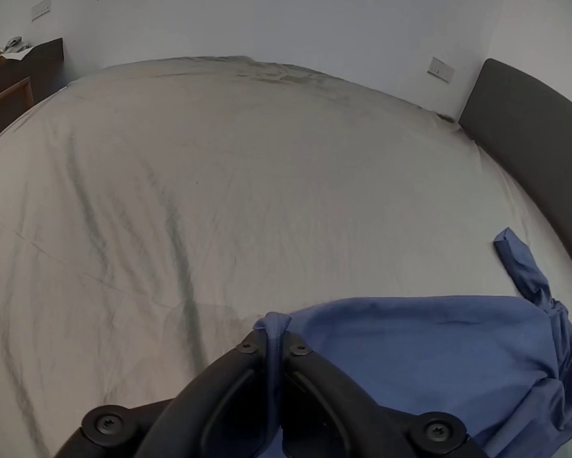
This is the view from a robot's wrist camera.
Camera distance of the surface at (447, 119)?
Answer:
Looks like 40.8 inches.
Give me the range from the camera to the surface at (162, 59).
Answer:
29.2 inches or so.
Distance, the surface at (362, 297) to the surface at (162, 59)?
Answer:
Looks like 45.4 inches.
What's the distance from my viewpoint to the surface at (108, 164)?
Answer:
9.1 inches or so.
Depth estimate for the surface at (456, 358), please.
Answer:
I'd say 6.0 inches.
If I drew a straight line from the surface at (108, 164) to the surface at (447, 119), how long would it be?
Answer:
Best guess: 60.3 inches.
